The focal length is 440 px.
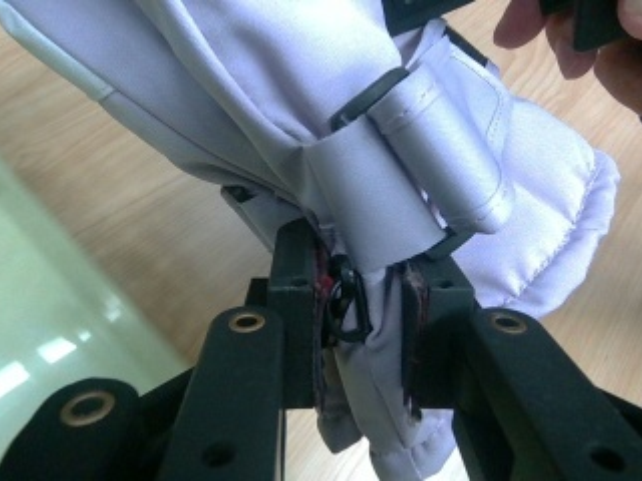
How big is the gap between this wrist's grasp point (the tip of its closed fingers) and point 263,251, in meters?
0.170

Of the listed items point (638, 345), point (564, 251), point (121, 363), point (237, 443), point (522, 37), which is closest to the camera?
point (237, 443)

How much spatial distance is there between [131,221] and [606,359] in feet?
1.077

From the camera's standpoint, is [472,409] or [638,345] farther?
[638,345]

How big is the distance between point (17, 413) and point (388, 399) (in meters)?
0.207

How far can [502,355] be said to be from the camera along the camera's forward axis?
65 mm

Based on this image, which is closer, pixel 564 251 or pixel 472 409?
pixel 472 409

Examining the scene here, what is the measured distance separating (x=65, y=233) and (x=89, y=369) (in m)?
0.084

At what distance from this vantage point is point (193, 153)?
0.303 feet

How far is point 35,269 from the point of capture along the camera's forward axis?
239 mm

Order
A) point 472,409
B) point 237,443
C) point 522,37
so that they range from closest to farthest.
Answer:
point 237,443
point 472,409
point 522,37

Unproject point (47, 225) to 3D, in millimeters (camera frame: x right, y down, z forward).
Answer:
(-163, -9, 254)

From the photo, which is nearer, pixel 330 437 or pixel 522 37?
pixel 330 437

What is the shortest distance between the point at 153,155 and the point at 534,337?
27.6cm

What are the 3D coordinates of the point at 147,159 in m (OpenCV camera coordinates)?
(-0.116, -0.054, 0.289)

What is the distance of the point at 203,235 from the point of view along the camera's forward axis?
273mm

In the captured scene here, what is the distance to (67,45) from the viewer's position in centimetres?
8.0

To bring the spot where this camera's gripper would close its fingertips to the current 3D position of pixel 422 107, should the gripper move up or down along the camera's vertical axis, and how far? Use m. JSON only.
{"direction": "up", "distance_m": 0.030}

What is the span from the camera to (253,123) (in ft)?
0.263

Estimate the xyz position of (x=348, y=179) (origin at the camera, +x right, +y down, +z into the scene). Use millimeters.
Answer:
(5, -11, 79)

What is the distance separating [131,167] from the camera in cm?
28.3

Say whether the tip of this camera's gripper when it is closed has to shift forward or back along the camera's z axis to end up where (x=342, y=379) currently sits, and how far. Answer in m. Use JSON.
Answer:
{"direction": "back", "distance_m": 0.018}

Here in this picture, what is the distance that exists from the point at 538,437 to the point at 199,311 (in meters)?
0.223

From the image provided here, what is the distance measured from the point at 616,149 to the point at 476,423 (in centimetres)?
42.1

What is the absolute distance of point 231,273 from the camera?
0.873 feet

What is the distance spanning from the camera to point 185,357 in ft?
0.783

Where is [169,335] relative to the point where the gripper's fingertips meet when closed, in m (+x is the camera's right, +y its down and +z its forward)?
(-0.092, 0.046, 0.128)
